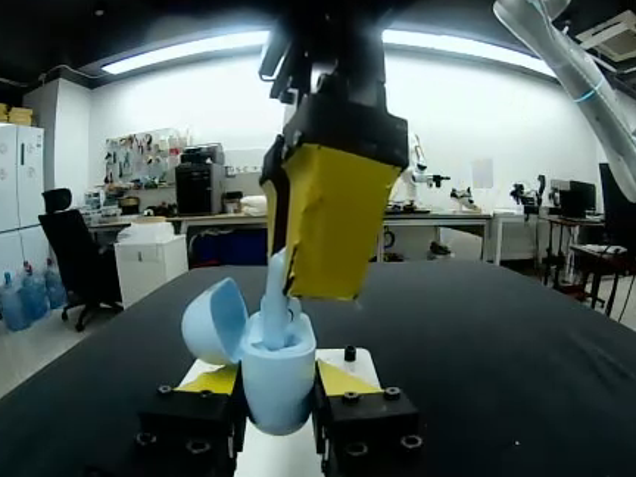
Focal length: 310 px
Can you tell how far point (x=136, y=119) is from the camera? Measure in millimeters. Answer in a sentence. In camera coordinates, point (x=136, y=119) has a depth of 2949 millimeters.
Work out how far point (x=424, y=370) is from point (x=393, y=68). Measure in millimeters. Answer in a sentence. The real-world distance between point (x=424, y=370) and point (x=393, y=68) is approximately 3364 millimeters.
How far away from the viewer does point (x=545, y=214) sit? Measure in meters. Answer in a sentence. The distance between the lens and point (x=545, y=214) is 2.409 meters.
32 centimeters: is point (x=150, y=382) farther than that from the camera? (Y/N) N
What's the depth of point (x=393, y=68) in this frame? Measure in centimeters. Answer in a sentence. The z-distance from the camera to point (x=393, y=68) is 290.6 centimeters.
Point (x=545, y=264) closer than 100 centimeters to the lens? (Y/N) N
